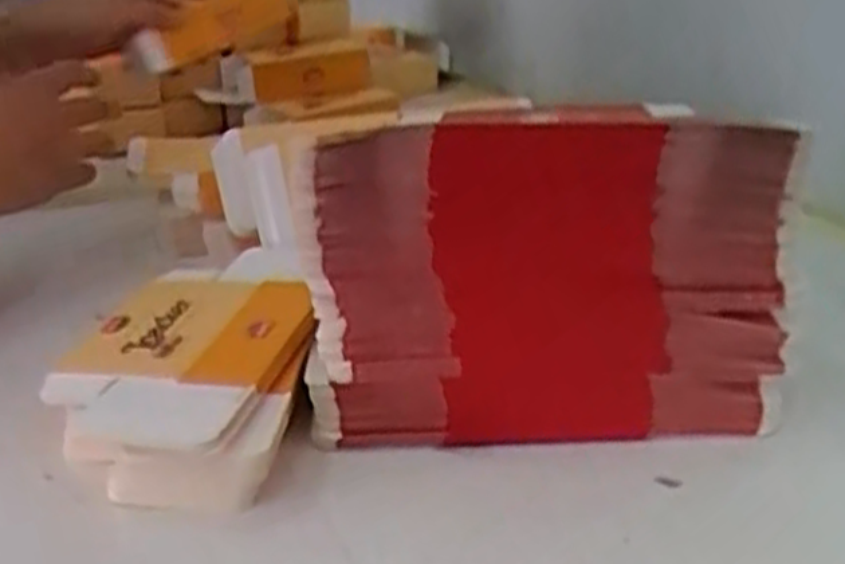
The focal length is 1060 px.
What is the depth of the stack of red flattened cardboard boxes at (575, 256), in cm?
49.1
